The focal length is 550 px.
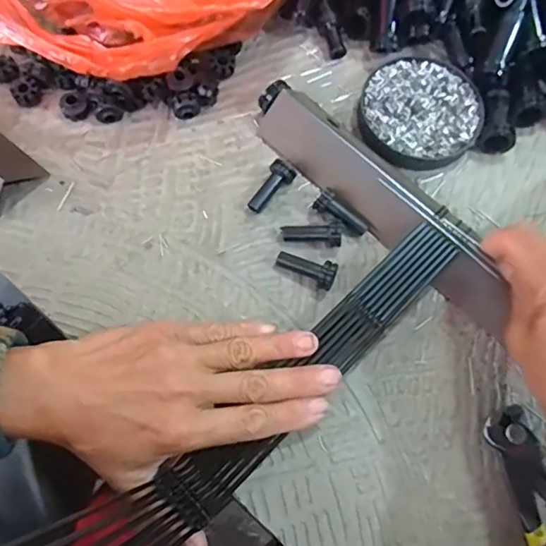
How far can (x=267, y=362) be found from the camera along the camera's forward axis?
312 mm

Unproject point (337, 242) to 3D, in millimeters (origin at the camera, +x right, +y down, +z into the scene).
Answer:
(42, -20, 354)

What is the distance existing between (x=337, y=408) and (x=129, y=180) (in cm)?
20.2

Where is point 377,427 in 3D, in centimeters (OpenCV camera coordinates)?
(6.1, 9.0, 31.7)

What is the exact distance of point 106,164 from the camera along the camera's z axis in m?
0.37

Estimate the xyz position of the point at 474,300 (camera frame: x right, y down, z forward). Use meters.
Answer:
(0.128, 0.017, 0.349)

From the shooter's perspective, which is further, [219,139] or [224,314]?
[219,139]

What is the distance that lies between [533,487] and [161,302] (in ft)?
0.78

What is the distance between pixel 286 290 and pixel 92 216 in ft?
0.45

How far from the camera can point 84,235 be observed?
1.164ft

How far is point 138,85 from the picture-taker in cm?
37.0

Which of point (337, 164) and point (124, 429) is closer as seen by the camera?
point (124, 429)

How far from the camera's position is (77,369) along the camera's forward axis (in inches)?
11.60

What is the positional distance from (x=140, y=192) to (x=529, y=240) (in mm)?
239

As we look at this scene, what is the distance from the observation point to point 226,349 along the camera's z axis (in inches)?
12.18

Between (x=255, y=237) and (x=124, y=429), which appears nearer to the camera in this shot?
(x=124, y=429)

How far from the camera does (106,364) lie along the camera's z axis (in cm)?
29.5

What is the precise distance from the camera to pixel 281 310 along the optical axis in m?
0.34

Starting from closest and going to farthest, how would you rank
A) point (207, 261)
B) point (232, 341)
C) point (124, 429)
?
point (124, 429), point (232, 341), point (207, 261)

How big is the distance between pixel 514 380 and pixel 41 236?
0.31 m

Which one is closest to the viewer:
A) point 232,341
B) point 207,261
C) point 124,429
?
point 124,429

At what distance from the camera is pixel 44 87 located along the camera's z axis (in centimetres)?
38.5

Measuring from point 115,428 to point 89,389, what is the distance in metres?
0.03
